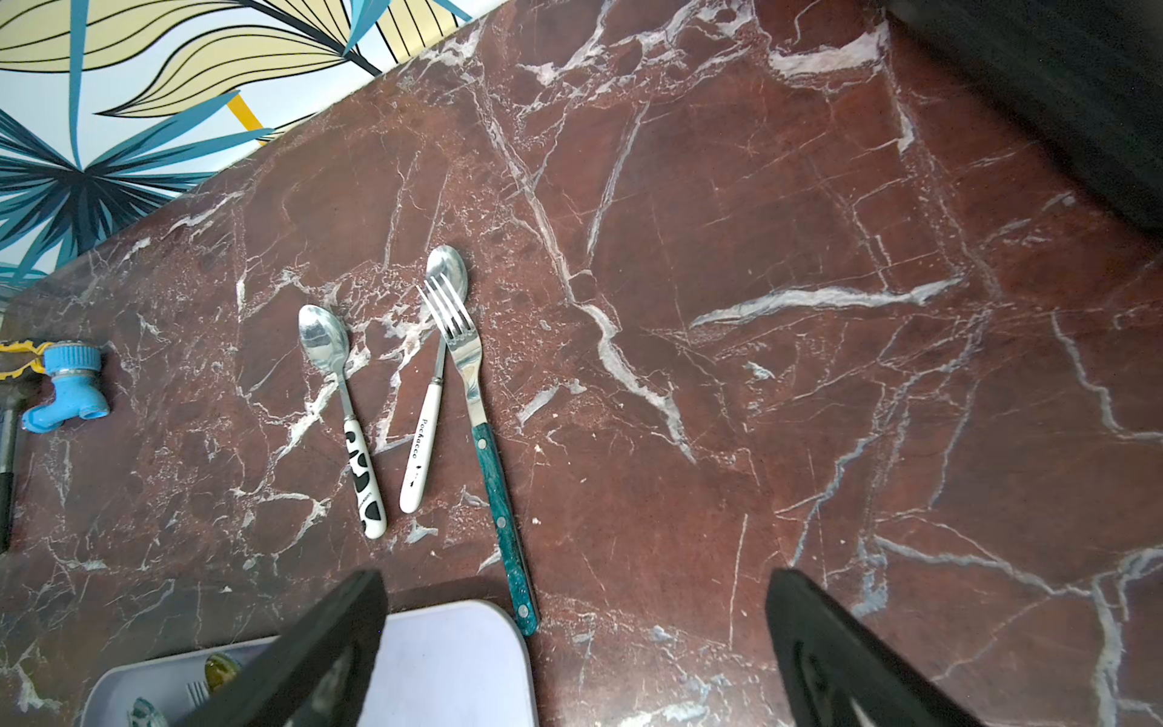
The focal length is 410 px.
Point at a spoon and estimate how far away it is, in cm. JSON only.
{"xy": [321, 329], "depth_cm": 31.8}
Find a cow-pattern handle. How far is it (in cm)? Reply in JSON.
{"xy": [369, 503], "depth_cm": 27.5}
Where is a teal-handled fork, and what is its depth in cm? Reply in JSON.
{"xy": [454, 322], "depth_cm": 29.5}
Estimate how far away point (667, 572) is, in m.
0.218
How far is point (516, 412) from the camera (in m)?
0.270
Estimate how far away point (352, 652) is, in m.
0.084
